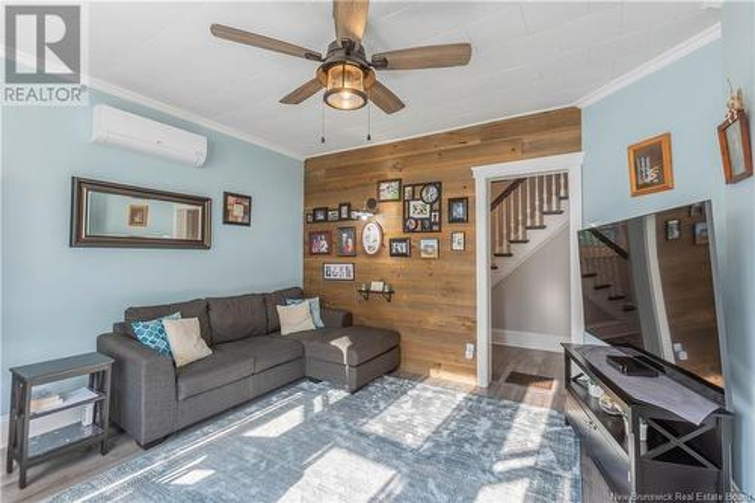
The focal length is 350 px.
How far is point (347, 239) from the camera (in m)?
4.35
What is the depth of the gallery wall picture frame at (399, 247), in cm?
394.7
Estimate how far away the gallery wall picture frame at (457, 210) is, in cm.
361.9
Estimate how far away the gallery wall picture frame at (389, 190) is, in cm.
404.3
